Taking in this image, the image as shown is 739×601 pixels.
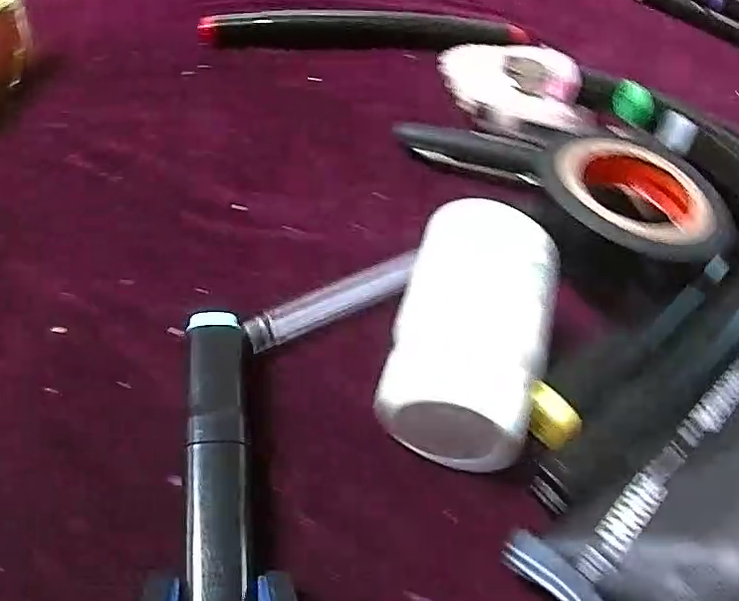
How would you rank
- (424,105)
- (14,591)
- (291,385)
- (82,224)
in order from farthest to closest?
(424,105) → (82,224) → (291,385) → (14,591)

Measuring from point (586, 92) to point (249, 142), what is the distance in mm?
135

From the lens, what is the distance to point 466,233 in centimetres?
15.9

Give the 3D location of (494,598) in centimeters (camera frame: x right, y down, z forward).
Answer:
(3.2, 6.6, 13.0)

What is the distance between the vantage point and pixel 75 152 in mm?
233

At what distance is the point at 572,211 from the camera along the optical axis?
16.7cm

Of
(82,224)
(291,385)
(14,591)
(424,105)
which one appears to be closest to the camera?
(14,591)

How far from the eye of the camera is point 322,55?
282mm

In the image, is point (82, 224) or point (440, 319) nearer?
point (440, 319)

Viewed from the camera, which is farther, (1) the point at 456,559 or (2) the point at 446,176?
(2) the point at 446,176

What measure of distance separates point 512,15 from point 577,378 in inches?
10.32

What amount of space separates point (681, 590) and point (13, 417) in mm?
175

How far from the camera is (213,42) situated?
28.4cm

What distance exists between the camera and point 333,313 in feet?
0.58

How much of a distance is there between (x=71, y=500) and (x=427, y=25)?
0.26 meters

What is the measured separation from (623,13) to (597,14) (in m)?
0.03

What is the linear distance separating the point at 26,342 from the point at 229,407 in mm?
81

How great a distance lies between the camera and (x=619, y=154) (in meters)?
0.19

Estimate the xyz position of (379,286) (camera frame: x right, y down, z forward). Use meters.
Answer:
(0.003, -0.004, 0.182)

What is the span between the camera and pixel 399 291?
184 mm

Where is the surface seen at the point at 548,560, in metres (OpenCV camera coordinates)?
(0.040, 0.052, 0.118)

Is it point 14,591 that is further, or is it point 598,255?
point 598,255

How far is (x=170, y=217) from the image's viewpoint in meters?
0.20
